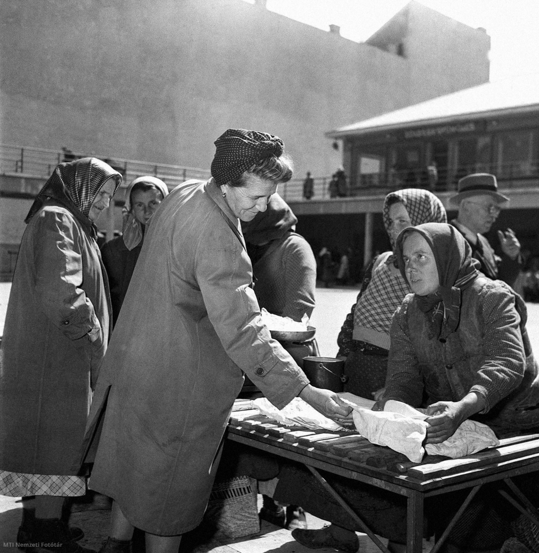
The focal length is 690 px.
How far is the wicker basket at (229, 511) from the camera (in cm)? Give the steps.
Opposite edges: (234, 477), (233, 539)
Physical size ≈ 30.0 cm
Size in the image = √((234 − 233)² + (539 − 477)²) = 62 px
Depth = focal length × physical size ÷ size in the image = 690 × 30.0 ÷ 62 = 333.9 cm
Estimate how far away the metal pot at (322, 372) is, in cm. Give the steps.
Opposite edges: (303, 368), (344, 368)
Physical size ≈ 17.2 cm
Size in the image = 344 − 303 = 41 px
Depth = focal length × physical size ÷ size in the image = 690 × 17.2 ÷ 41 = 289.5 cm
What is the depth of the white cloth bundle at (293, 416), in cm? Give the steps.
Opposite edges: (253, 402), (343, 428)
Physical size ≈ 36.1 cm
Size in the image = √((343 − 253)² + (428 − 402)²) = 94 px
Depth = focal length × physical size ÷ size in the image = 690 × 36.1 ÷ 94 = 265.0 cm
